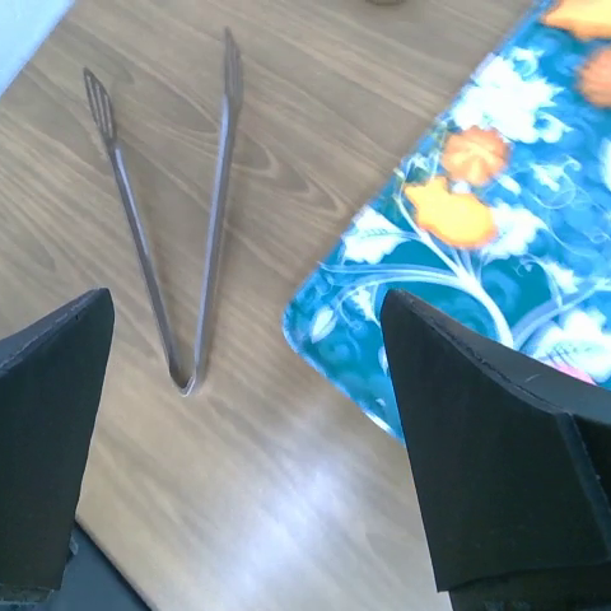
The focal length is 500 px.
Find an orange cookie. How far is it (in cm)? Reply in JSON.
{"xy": [476, 153], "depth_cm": 35.5}
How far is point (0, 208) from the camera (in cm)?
47.0
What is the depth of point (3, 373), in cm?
8.8
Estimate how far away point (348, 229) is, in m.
0.370
